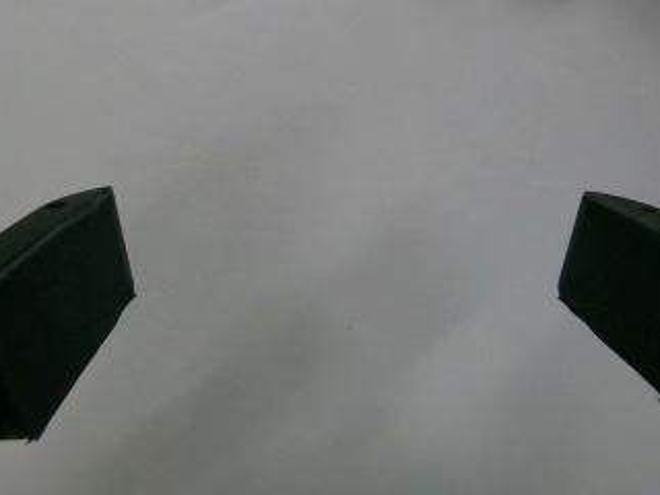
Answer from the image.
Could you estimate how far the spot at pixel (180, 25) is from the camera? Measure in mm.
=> Around 208 millimetres.
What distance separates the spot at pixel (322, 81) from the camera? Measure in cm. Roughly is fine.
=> Around 20 centimetres.
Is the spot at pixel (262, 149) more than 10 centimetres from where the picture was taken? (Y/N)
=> Y.
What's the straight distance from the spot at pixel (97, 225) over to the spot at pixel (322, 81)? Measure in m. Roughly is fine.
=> Around 0.14 metres.
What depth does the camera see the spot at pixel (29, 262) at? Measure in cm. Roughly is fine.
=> Around 6 centimetres.
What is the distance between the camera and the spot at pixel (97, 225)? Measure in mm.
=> Around 79 millimetres.
